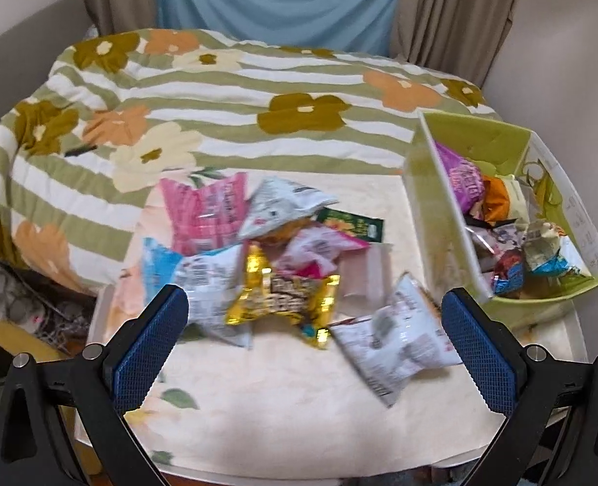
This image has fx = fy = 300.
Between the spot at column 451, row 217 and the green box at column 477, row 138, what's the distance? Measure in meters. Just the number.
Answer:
0.246
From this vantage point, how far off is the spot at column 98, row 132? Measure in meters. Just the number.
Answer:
0.782
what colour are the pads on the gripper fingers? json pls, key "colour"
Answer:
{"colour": "blue"}
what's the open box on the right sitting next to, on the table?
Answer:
a pile of snack packets
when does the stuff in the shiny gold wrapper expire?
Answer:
Can't tell the expiry date from this photo.
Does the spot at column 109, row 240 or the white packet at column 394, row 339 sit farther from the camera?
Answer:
spot at column 109, row 240
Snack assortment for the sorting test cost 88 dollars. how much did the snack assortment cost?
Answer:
The snack assortment cost 88 dollars.
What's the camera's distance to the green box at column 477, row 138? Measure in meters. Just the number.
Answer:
0.437
